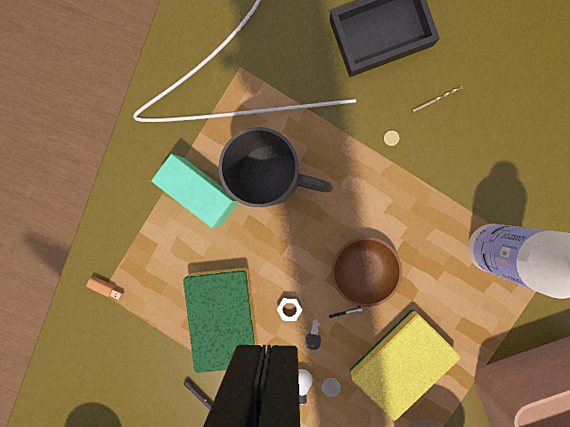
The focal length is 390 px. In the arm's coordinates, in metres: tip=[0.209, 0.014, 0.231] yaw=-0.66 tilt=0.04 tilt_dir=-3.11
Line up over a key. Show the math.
Key: pixel (313, 336)
Where the gripper would land: (291, 258)
Error right in the picture ≈ 0.028 m
Error up in the picture ≈ -0.093 m
Picture right, in the arm's axes = (cos(yaw), sin(yaw)) = (cos(-0.66), sin(-0.66)) = (0.790, -0.613)
Picture up, in the arm's axes = (-sin(yaw), cos(yaw)) = (0.613, 0.790)
Move = error right · picture right + error up · picture up = 0.028 · (0.790, -0.613) + (-0.093) · (0.613, 0.790) = (-0.035, -0.091) m
Target = tip + move = (0.209, 0.014) + (-0.035, -0.091) = (0.174, -0.077) m
Distance to move = √((-0.035)² + (-0.091)²) = 0.097 m
Lined up already (within 0.02 m)? 0.097 ≥ 0.02, so no
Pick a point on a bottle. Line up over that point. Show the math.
Bottle: pixel (524, 257)
Where the gripper would land: (291, 258)
Error right in the picture ≈ 0.206 m
Error up in the picture ≈ 0.021 m
Picture right, in the arm's axes = (cos(yaw), sin(yaw)) = (cos(-0.66), sin(-0.66)) = (0.790, -0.613)
Picture up, in the arm's axes = (-sin(yaw), cos(yaw)) = (0.613, 0.790)
Move = error right · picture right + error up · picture up = 0.206 · (0.790, -0.613) + 0.021 · (0.613, 0.790) = (0.176, -0.110) m
Target = tip + move = (0.209, 0.014) + (0.176, -0.110) = (0.385, -0.096) m
Distance to move = √(0.176² + (-0.110)²) = 0.208 m
Lined up already (within 0.02 m)? 0.208 ≥ 0.02, so no
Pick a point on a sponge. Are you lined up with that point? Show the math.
Sponge: pixel (219, 316)
Where the gripper would land: (291, 258)
Error right in the picture ≈ -0.080 m
Error up in the picture ≈ -0.063 m
Picture right, in the arm's axes = (cos(yaw), sin(yaw)) = (cos(-0.66), sin(-0.66)) = (0.790, -0.613)
Picture up, in the arm's axes = (-sin(yaw), cos(yaw)) = (0.613, 0.790)
Move = error right · picture right + error up · picture up = -0.080 · (0.790, -0.613) + (-0.063) · (0.613, 0.790) = (-0.102, -0.001) m
Target = tip + move = (0.209, 0.014) + (-0.102, -0.001) = (0.107, 0.013) m
Distance to move = √((-0.102)² + (-0.001)²) = 0.102 m
Lined up (within 0.02 m)? 0.102 ≥ 0.02, so no
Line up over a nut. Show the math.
Nut: pixel (286, 315)
Where the gripper would land: (291, 258)
Error right in the picture ≈ -0.005 m
Error up in the picture ≈ -0.066 m
Picture right, in the arm's axes = (cos(yaw), sin(yaw)) = (cos(-0.66), sin(-0.66)) = (0.790, -0.613)
Picture up, in the arm's axes = (-sin(yaw), cos(yaw)) = (0.613, 0.790)
Move = error right · picture right + error up · picture up = -0.005 · (0.790, -0.613) + (-0.066) · (0.613, 0.790) = (-0.044, -0.049) m
Target = tip + move = (0.209, 0.014) + (-0.044, -0.049) = (0.165, -0.035) m
Distance to move = √((-0.044)² + (-0.049)²) = 0.066 m
Lined up already (within 0.02 m)? 0.066 ≥ 0.02, so no
